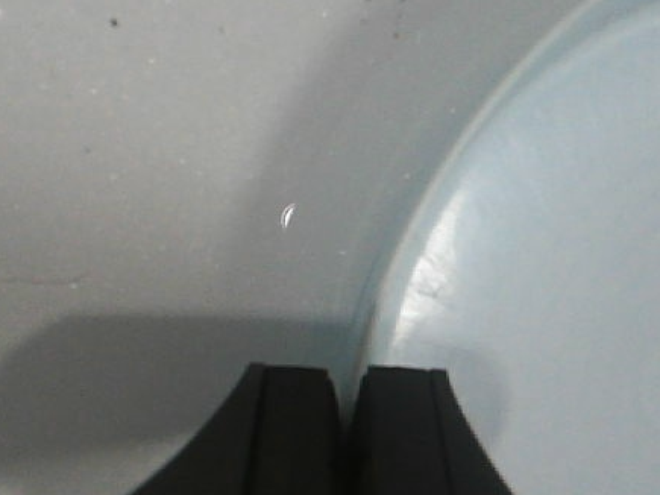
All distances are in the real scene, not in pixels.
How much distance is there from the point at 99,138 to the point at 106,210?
11mm

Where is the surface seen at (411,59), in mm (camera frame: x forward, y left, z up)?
(125, -14, 31)

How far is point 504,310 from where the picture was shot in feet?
0.453

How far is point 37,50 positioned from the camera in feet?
0.345

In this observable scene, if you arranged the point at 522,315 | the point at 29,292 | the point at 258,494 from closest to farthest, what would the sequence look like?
the point at 258,494 < the point at 29,292 < the point at 522,315

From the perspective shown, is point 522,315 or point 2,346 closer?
point 2,346

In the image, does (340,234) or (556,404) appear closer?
(340,234)

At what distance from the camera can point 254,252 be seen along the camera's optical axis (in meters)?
0.123

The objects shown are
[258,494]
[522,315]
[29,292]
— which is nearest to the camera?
[258,494]

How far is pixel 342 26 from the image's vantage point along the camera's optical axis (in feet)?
0.393

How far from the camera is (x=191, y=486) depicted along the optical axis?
82mm

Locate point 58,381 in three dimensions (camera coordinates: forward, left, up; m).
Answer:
(0.116, 0.042, -0.021)

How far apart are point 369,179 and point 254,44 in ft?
0.095

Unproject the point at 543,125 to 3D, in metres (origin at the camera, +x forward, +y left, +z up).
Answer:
(0.133, -0.038, 0.022)

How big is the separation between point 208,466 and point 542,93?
0.087m

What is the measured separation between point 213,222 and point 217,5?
0.033 m

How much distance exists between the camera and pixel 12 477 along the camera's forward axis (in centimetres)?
11.7

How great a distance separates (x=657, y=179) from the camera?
14.4 centimetres

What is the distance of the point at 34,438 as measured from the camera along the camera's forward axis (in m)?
0.117

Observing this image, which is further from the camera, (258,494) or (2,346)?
(2,346)

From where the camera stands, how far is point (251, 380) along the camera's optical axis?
0.352 feet
